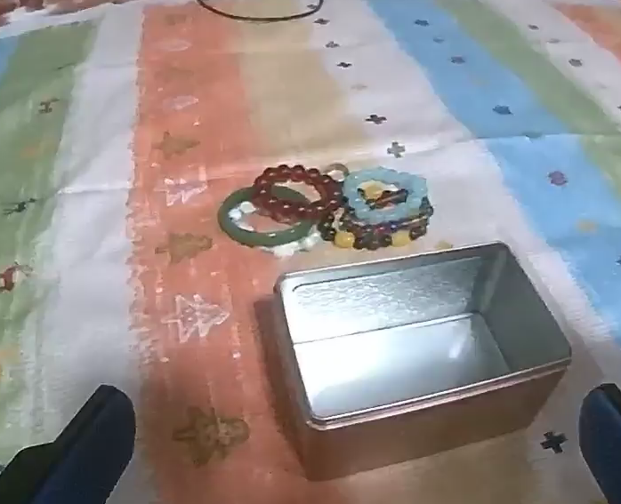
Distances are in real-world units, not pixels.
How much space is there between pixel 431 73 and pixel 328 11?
203mm

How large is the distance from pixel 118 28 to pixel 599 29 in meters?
0.735

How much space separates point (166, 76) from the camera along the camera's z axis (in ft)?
1.851

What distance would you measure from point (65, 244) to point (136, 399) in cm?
15.3

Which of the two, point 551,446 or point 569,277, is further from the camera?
point 569,277

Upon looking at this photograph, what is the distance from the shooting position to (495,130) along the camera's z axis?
51.4 centimetres

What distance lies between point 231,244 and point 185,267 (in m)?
0.040

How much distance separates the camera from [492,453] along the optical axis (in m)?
0.285

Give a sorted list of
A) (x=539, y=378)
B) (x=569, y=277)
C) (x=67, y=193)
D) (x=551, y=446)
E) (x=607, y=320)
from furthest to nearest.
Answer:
(x=67, y=193) → (x=569, y=277) → (x=607, y=320) → (x=551, y=446) → (x=539, y=378)

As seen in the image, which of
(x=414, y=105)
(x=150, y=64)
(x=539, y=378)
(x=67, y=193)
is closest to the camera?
(x=539, y=378)

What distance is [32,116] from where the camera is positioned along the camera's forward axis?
51.3 centimetres

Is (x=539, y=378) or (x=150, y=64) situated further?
(x=150, y=64)

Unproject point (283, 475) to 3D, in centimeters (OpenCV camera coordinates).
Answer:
(-1.6, 12.0, 27.7)

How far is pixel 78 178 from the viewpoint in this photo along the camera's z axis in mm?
444

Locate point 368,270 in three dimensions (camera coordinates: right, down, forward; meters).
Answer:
(0.033, 0.010, 0.305)

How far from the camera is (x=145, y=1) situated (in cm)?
71.6

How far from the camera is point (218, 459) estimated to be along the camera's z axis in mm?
279

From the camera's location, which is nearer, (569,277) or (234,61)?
(569,277)

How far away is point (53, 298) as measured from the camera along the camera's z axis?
35.4cm

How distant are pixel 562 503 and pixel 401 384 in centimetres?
12.0

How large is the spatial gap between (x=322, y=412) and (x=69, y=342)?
16.8 cm

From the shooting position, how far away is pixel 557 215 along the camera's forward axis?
17.00 inches

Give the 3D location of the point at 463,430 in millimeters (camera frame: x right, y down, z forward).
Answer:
(80, 96, 273)
